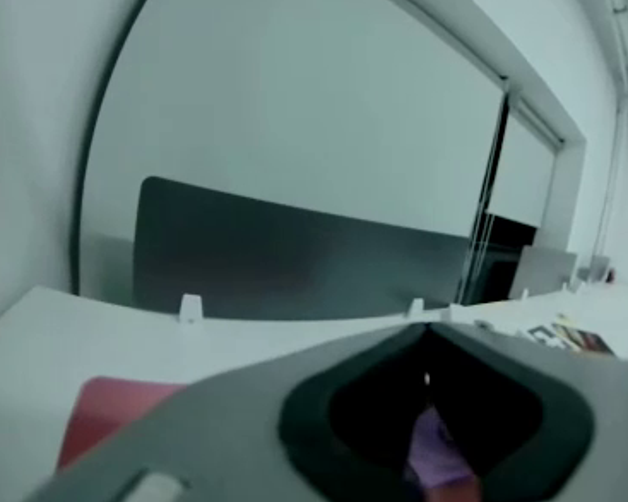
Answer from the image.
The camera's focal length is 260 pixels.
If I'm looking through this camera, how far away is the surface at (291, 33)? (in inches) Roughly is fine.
Roughly 22 in.

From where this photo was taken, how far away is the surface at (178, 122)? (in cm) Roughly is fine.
Roughly 57 cm.

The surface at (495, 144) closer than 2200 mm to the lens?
Yes.

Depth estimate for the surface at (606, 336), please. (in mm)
Roughly 547 mm.

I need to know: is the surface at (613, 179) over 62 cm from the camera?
Yes.

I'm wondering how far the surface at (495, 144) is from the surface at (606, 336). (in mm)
Roughly 969 mm.

